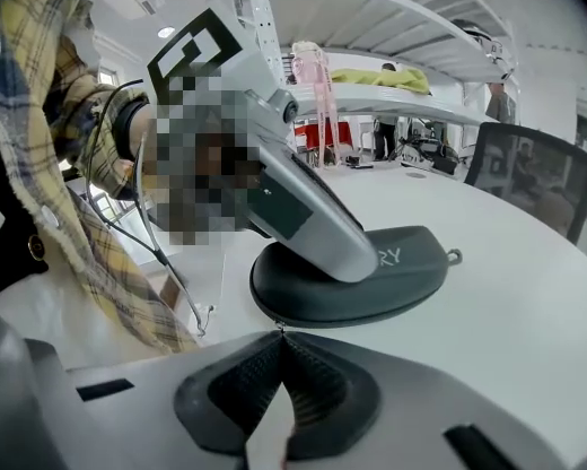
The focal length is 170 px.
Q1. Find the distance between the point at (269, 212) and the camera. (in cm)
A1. 9.9 cm from the camera.

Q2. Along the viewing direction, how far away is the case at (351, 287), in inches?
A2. Roughly 4.4 in from the viewpoint.

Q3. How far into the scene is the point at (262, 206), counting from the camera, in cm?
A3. Somewhere near 9.9 cm.

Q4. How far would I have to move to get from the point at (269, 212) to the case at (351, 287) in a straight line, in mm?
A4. My estimate is 74 mm.

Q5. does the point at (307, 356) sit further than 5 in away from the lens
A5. No

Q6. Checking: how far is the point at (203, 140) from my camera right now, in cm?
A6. It's roughly 8.7 cm from the lens.

